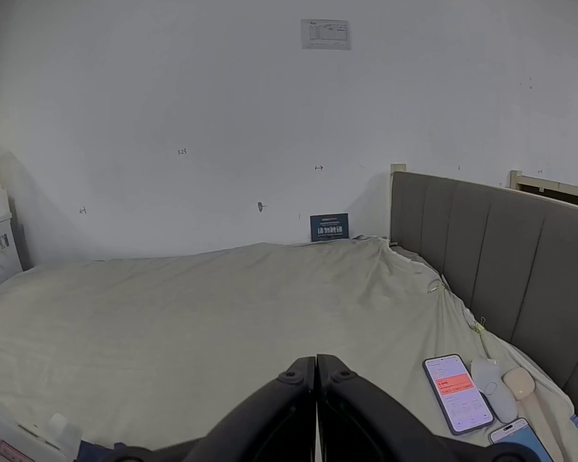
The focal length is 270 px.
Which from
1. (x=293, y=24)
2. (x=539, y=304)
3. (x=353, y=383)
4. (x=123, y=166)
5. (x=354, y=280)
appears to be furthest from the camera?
(x=123, y=166)

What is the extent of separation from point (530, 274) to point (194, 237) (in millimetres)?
1248

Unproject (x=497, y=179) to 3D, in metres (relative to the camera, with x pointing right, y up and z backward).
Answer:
(1.159, 0.307, -1.172)

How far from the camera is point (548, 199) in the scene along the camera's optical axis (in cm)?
31.5

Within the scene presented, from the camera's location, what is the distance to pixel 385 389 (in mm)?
373

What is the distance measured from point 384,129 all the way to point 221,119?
0.731 m

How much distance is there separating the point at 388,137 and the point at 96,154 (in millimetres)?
1431

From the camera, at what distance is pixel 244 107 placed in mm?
1085

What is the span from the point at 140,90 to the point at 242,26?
0.549 meters

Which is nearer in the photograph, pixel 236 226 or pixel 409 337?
pixel 409 337

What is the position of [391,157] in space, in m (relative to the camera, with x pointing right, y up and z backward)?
(0.468, 0.347, -1.149)

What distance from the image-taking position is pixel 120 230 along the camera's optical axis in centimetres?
120.4

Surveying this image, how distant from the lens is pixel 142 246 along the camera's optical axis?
1.225 m

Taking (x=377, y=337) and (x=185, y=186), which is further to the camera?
(x=185, y=186)

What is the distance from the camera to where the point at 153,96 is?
1.050m

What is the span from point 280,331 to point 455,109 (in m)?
1.299

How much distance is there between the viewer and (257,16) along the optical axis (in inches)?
38.01

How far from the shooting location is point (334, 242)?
115.9cm

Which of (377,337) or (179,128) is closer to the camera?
(377,337)

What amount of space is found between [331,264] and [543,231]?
2.182ft

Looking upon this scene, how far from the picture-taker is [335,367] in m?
0.088

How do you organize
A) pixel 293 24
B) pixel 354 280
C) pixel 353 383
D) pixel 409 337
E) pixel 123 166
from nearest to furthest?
1. pixel 353 383
2. pixel 409 337
3. pixel 354 280
4. pixel 293 24
5. pixel 123 166

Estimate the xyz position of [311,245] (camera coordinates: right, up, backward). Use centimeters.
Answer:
(9.8, -6.3, -113.9)
